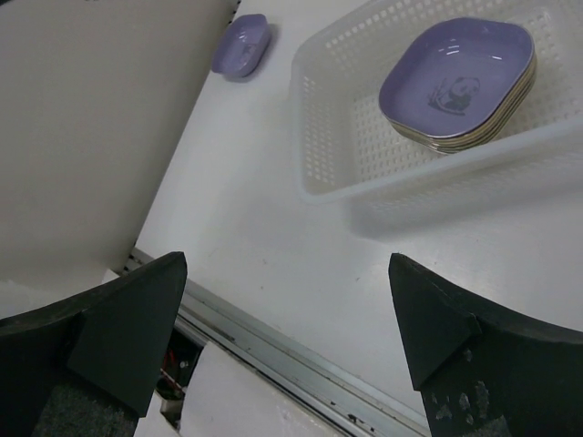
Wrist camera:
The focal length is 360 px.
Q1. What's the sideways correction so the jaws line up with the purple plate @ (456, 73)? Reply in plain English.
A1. Approximately 18.5 cm right.

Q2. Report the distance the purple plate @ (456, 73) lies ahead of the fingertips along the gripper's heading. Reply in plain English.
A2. Around 30.9 cm to go.

